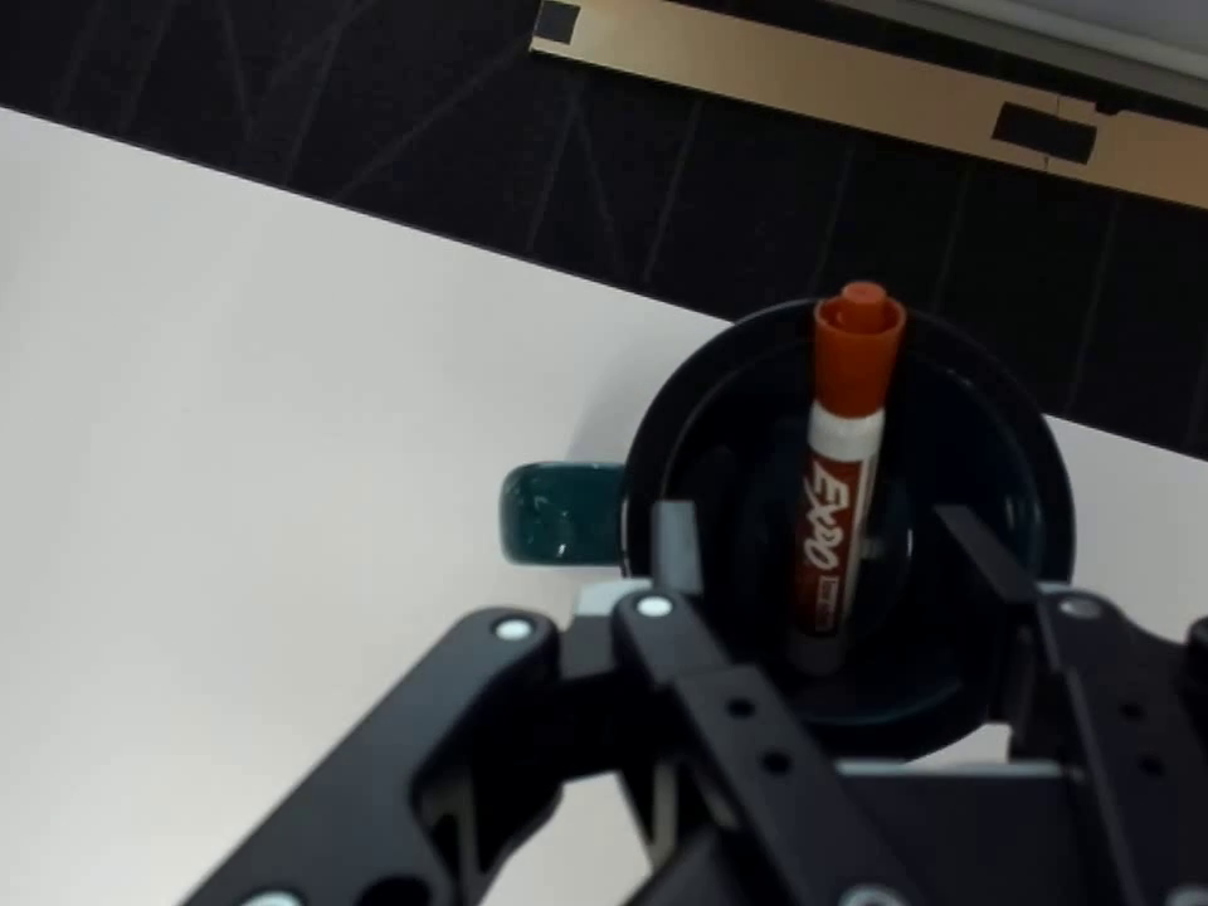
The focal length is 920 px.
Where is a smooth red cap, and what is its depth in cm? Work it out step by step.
Pixel: (861, 318)
Opposite edges: (860, 282), (860, 417)
Span in the image = 417 - 282 = 135 px
True span: about 3.0 cm
Distance = focal length * true span / span in the image = 920 * 3.0 / 135 = 20.4 cm
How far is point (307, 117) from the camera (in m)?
1.09
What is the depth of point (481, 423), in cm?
29.7
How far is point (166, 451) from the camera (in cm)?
29.2
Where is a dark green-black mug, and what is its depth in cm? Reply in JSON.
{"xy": [720, 438], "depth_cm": 22.7}
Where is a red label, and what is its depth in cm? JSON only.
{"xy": [827, 549], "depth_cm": 23.2}
